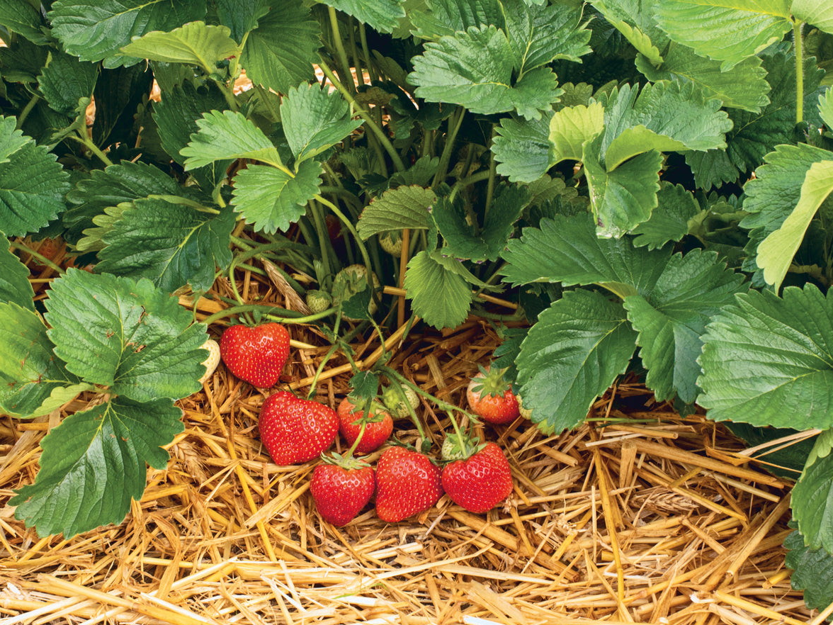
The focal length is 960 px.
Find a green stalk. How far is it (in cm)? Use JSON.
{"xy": [365, 117], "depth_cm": 45.1}
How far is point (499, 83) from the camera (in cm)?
40.4
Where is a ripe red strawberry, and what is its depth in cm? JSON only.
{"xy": [296, 428], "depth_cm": 47.2}
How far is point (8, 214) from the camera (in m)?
0.438
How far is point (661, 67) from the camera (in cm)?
42.8
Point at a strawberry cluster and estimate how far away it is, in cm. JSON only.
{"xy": [367, 435], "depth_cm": 48.6}
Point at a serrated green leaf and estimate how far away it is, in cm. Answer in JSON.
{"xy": [97, 465], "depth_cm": 40.0}
